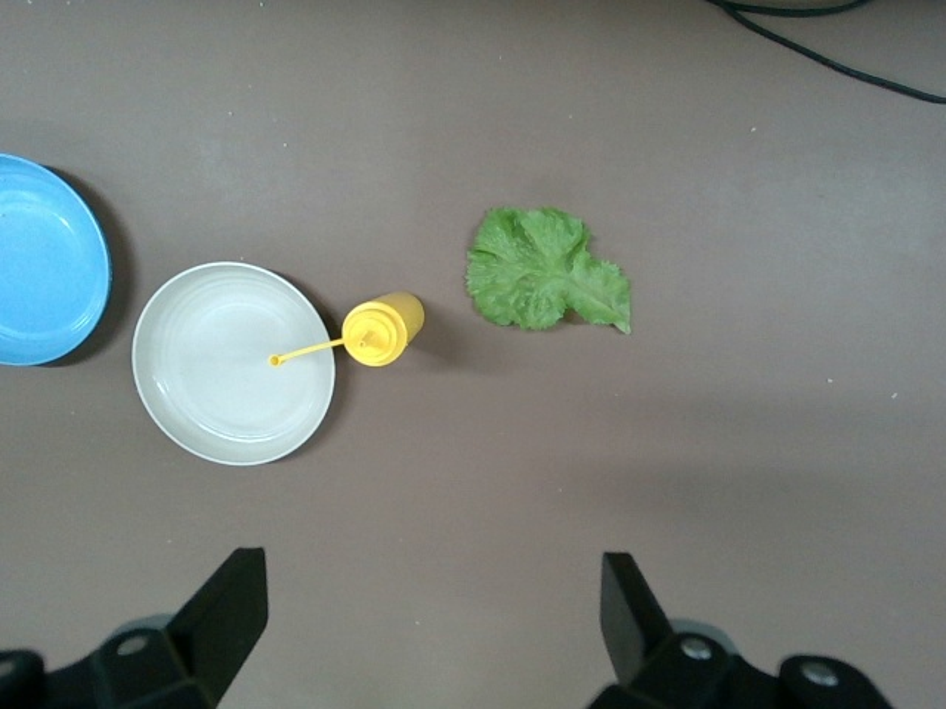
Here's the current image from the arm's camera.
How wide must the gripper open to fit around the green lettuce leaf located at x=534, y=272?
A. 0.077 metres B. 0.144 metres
B
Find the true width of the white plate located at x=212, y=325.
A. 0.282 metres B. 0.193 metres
B
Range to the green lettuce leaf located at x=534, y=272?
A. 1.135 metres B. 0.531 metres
B
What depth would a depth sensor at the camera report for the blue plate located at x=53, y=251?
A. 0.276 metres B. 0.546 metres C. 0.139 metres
B
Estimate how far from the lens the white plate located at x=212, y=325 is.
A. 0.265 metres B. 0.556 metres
B
